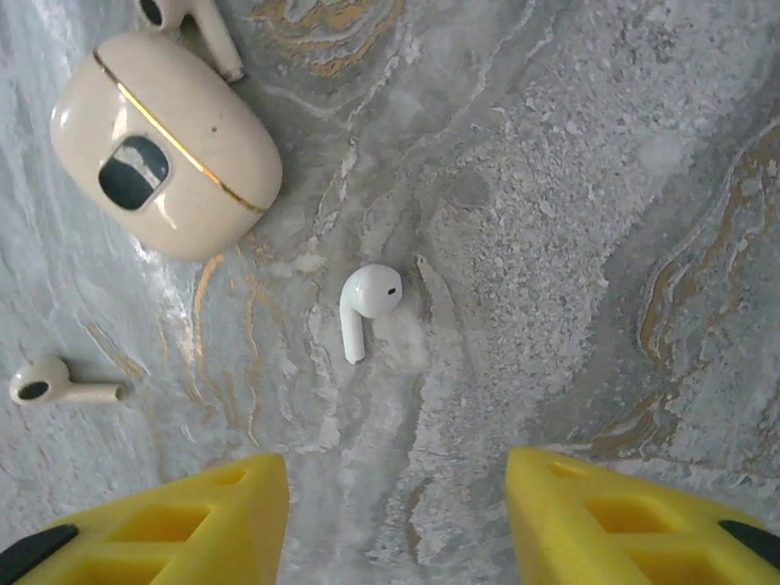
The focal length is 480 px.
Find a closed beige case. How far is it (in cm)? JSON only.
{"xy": [165, 140], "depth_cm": 11.0}
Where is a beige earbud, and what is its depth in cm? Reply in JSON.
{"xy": [55, 385], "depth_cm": 14.5}
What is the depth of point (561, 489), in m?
0.073
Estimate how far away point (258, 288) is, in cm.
14.7
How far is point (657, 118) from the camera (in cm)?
13.0
